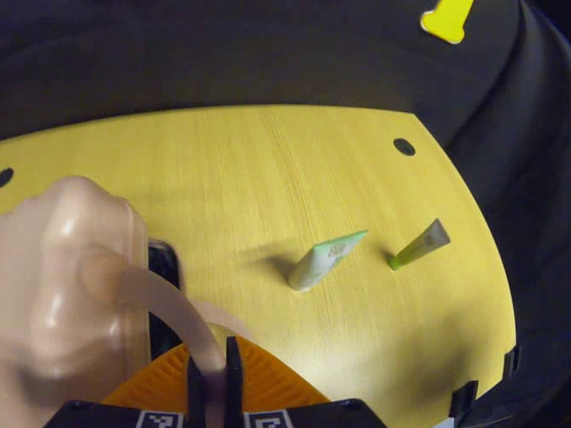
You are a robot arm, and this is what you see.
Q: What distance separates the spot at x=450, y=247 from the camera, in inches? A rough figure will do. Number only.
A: 16
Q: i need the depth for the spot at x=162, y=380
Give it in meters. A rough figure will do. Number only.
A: 0.09
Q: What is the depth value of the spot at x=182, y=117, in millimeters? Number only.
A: 391
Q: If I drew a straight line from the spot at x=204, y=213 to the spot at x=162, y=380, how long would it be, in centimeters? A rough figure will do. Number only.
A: 25
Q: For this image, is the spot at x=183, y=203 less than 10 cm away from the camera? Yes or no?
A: no
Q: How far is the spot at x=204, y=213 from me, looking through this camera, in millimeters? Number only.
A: 322
